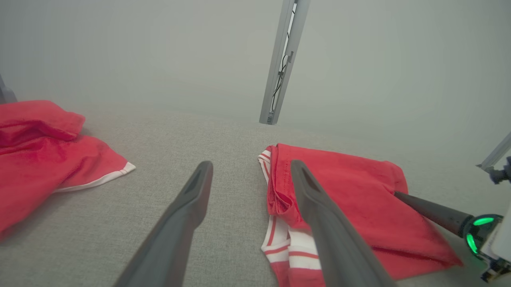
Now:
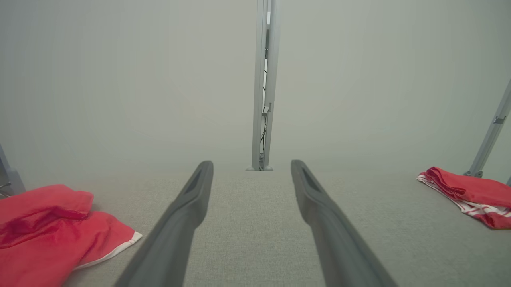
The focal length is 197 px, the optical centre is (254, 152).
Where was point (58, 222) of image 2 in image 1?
[41, 140]
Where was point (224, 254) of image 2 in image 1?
[223, 200]
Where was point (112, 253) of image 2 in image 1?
[100, 181]
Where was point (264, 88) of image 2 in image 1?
[288, 34]
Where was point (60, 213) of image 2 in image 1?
[45, 130]
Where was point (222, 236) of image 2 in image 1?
[223, 182]
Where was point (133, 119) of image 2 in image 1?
[136, 48]
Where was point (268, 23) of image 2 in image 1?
out of view
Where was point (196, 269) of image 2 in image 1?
hidden
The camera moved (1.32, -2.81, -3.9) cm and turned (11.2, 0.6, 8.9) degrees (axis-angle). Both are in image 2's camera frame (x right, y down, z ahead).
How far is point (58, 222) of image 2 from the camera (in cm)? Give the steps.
Match in image 1: (41, 140)
Lens distortion: too large to triangulate
Depth ≈ 26.0 cm
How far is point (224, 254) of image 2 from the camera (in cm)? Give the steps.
Match in image 1: (223, 200)
Lens distortion: small
Without the rotation = (223, 200) rotated by (-11.2, -0.6, -8.9) degrees = (230, 248)
Shift in x = 230 − 224 = 6 px, too small to triangulate
Depth ≈ 25.8 cm
